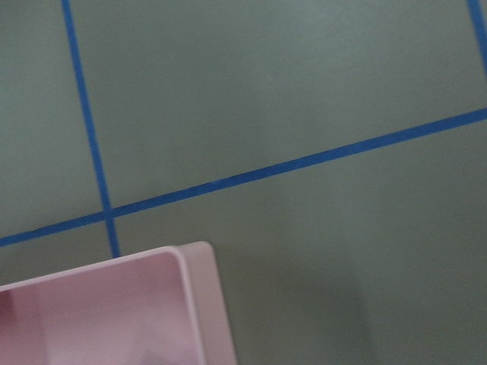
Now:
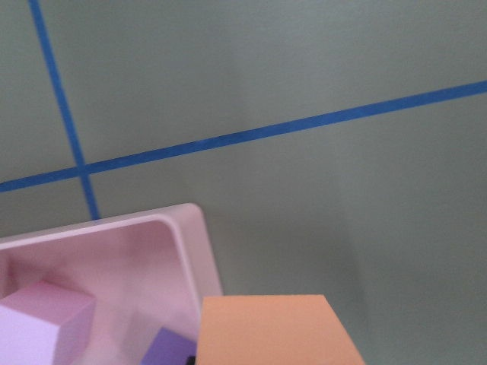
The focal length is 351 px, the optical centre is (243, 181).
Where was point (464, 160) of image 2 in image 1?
[465, 186]
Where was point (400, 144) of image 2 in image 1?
[401, 174]
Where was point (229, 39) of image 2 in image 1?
[236, 91]
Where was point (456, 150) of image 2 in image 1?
[456, 177]
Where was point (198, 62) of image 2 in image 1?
[210, 113]
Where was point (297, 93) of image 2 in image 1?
[300, 134]
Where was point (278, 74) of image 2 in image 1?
[281, 118]
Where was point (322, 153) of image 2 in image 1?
[327, 187]
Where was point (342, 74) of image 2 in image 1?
[340, 114]
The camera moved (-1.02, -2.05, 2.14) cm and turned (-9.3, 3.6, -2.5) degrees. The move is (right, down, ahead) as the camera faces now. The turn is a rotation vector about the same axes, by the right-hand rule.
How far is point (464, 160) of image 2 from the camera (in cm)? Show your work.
Same point in image 1: (465, 186)
Lens distortion: small
With the camera's turn undone = (465, 186) rotated by (9.3, -3.6, 2.5) degrees = (438, 139)
Shift in x = 438 - 464 = -26 px
Pixels from centre = 438 - 243 = 195 px
Depth = (focal length * move right - pixels from centre * move ahead) / shift = (351 * (-1.02) - 195 * 2.14) / (-26) = (-358.02 - 417.3) / (-26) = -775.32 / (-26) = 29.8 cm
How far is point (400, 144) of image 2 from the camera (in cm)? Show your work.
Same point in image 1: (401, 174)
Lens distortion: small
With the camera's turn undone = (401, 174) rotated by (9.3, -3.6, 2.5) degrees = (379, 124)
Shift in x = 379 - 400 = -21 px
Pixels from centre = 379 - 243 = 136 px
Depth = (focal length * move right - pixels from centre * move ahead) / shift = (351 * (-1.02) - 136 * 2.14) / (-21) = (-358.02 - 291.04) / (-21) = -649.06 / (-21) = 30.9 cm
